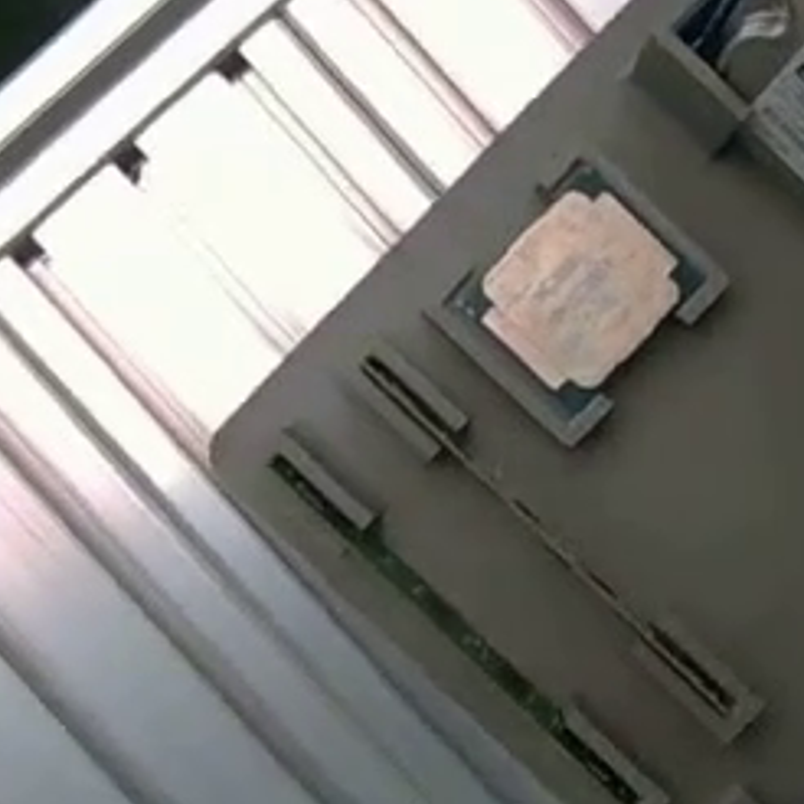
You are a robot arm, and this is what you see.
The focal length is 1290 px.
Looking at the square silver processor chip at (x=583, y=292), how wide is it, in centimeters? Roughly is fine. 5 centimeters
